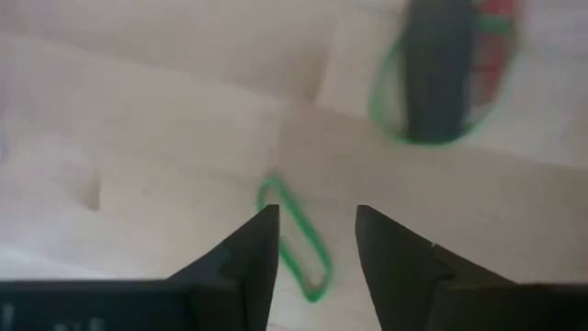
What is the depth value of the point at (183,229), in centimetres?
18.0 centimetres
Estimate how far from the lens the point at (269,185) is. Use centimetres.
16.2 centimetres
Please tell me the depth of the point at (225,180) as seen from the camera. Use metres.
0.165 metres
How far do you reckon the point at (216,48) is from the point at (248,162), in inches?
2.3 inches
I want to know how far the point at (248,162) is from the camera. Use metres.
0.159 metres
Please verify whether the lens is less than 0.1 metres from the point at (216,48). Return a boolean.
False
